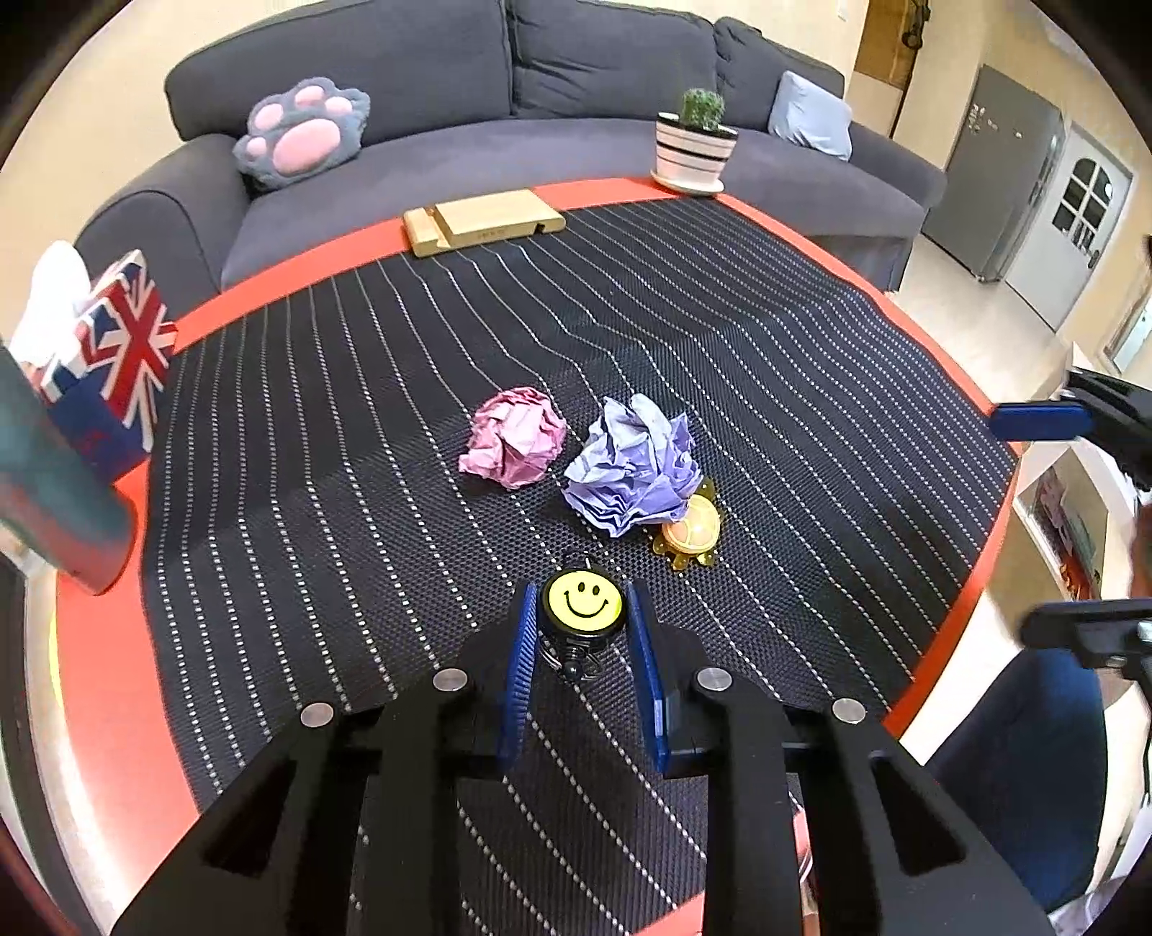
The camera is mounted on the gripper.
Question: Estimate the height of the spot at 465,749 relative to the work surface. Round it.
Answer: 8 cm

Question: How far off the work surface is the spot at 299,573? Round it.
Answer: 0 cm

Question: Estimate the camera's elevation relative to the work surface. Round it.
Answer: 16 cm

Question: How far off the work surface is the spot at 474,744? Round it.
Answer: 8 cm

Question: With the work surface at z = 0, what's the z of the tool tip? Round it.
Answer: 3 cm

